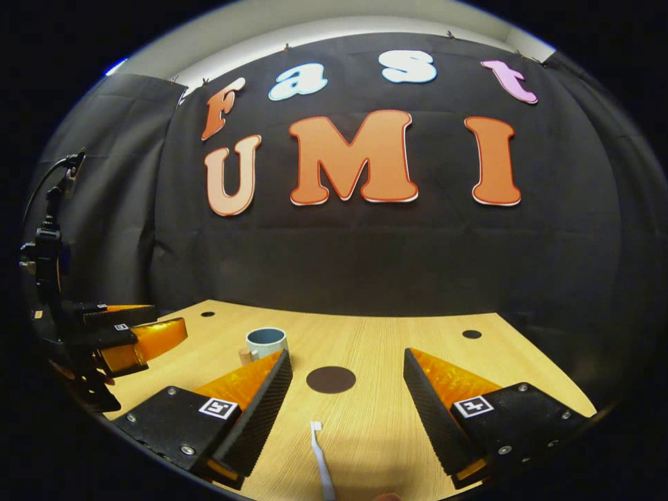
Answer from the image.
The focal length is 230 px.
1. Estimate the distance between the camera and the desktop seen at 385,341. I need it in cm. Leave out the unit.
46.9
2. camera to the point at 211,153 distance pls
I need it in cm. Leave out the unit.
72.6
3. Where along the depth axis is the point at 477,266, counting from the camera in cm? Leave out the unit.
51.2
